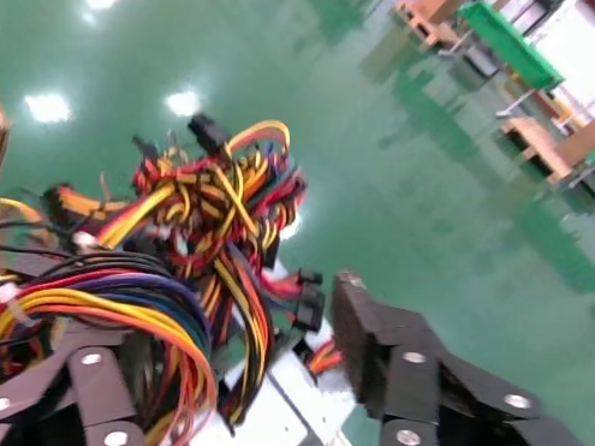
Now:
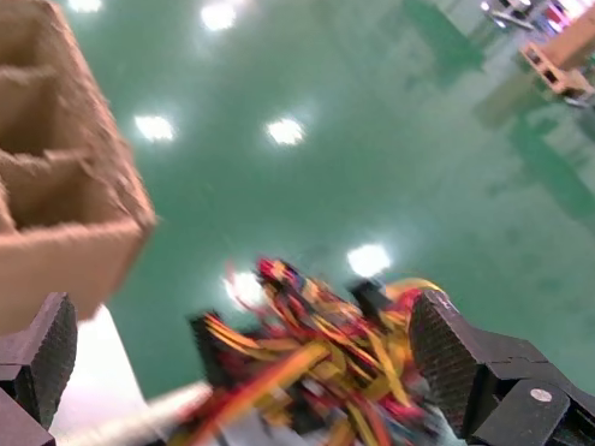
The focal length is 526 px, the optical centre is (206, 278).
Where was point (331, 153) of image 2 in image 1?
[227, 114]
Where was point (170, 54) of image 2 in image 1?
[49, 22]
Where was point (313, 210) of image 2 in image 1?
hidden
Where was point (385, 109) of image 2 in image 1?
[275, 70]
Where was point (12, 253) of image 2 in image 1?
out of view
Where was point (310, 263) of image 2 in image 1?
hidden
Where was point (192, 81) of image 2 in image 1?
[77, 48]
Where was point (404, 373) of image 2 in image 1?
[255, 200]
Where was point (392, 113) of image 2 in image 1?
[282, 73]
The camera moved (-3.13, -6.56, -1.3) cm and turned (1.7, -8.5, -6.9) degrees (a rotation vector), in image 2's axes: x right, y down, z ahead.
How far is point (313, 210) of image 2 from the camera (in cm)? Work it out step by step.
Match in image 1: hidden, so can't triangulate
Estimated depth ~ 202.5 cm
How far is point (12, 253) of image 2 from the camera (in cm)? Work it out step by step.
Match in image 1: out of view, so can't triangulate
Estimated depth ~ 34.0 cm
